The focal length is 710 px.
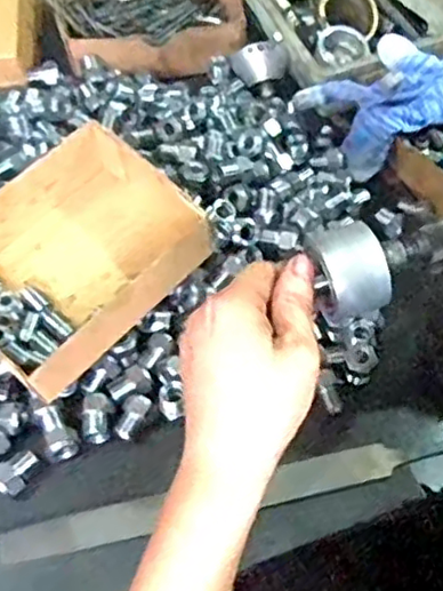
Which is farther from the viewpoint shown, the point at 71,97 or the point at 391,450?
the point at 71,97

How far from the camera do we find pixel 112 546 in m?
0.44

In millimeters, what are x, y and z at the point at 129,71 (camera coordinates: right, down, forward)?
(-82, -205, 678)

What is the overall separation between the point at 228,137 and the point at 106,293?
17.6 centimetres

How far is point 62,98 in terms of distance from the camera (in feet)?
2.06

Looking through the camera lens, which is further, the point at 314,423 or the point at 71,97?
the point at 71,97

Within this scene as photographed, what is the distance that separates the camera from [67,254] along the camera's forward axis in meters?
0.52

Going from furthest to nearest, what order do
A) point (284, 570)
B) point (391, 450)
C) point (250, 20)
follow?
point (250, 20) > point (284, 570) > point (391, 450)

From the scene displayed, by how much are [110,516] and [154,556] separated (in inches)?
5.84

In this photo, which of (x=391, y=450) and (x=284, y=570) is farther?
(x=284, y=570)

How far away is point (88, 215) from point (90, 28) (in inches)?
10.09

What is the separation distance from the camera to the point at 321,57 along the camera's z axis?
25.66 inches

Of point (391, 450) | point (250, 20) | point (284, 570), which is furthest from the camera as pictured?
point (250, 20)

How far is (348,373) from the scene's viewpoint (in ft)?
1.62

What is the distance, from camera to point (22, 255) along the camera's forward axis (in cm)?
52.0

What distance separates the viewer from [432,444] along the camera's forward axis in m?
0.48

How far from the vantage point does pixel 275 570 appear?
597mm

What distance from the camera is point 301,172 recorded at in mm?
600

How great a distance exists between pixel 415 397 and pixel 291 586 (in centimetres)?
21.6

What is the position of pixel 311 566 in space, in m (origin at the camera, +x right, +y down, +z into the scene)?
(0.079, 0.236, 0.604)

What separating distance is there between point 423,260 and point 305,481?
0.18m

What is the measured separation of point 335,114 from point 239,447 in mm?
438

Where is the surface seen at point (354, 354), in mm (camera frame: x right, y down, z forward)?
(95, 43, 496)
